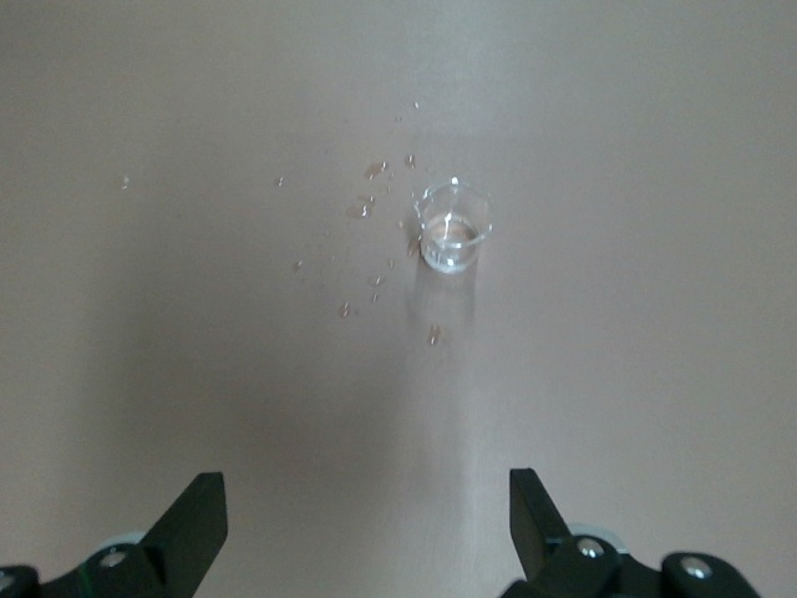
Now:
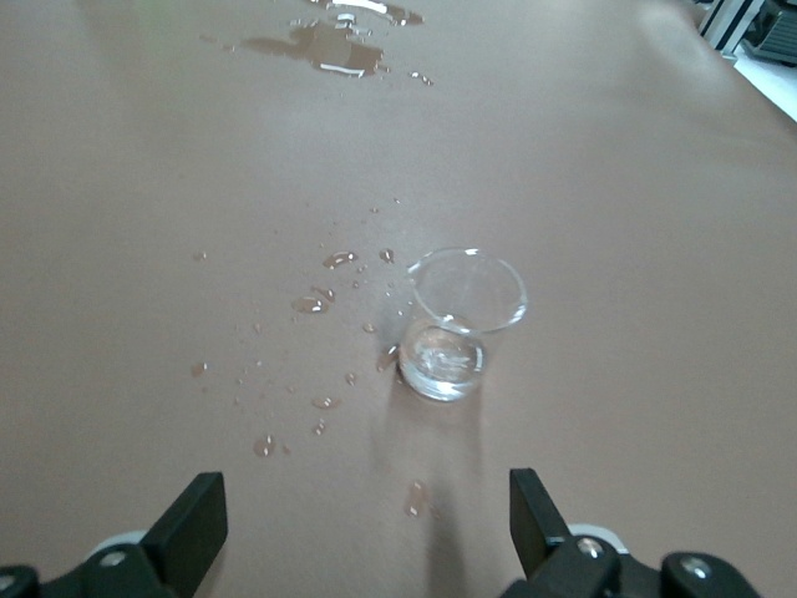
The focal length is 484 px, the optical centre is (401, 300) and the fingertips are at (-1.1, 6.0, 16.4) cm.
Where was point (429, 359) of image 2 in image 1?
[441, 244]
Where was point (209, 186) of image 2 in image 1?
[272, 114]
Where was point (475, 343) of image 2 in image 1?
[473, 230]
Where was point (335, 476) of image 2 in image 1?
[386, 325]
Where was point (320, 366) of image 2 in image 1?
[370, 256]
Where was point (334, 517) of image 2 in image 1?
[387, 348]
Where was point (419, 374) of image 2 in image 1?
[434, 257]
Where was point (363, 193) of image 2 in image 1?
[389, 102]
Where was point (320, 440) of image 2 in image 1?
[376, 304]
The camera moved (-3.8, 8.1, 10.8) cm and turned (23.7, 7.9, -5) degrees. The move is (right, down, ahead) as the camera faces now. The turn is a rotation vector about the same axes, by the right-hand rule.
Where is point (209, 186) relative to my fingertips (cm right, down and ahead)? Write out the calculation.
Same point in image 1: (272, 114)
Lens distortion: small
With the camera's turn undone = (272, 114) rotated by (-23.7, -7.9, 5) degrees = (217, 306)
Disparity in y = 306 − 186 = 120 px
Pixels from centre = 306 − 300 = 6 px
Depth = (focal length × move down − pixels from centre × move ahead) / disparity = (484 × 8.1 − 6 × 10.8) / 120 = (3920.4 − 64.8) / 120 = 3855.6 / 120 = 32.1 cm
Right of the camera = (x − centre x) × depth / focal length = (209 − 401) × 32.1 / 484 = -12.7 cm
Down from the camera = (y − centre y) × depth / focal length = (186 − 300) × 32.1 / 484 = -7.6 cm
Offset = (right, down, depth) − fingertips = (-12.7, -7.6, 32.1) − (-1.1, 6.0, 16.4) = (-11.6, -13.6, 15.7) cm
Between the fingers? no
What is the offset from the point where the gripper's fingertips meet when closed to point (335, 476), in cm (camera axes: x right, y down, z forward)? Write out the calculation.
Same point in image 1: (386, 325)
Lens distortion: small
With the camera's turn undone = (386, 325) rotated by (-23.7, -7.9, 5) degrees = (300, 540)
Disparity in y = 540 − 476 = 64 px
Pixels from centre = 540 − 300 = 240 px
Depth = (focal length × move down − pixels from centre × move ahead) / disparity = (484 × 8.1 − 240 × 10.8) / 64 = (3920.4 − 2592) / 64 = 1328.4 / 64 = 20.8 cm
Right of the camera = (x − centre x) × depth / focal length = (335 − 401) × 20.8 / 484 = -2.8 cm
Down from the camera = (y − centre y) × depth / focal length = (476 − 300) × 20.8 / 484 = 7.6 cm
Offset = (right, down, depth) − fingertips = (-2.8, 7.6, 20.8) − (-1.1, 6.0, 16.4) = (-1.7, 1.6, 4.4) cm
Between the fingers? no
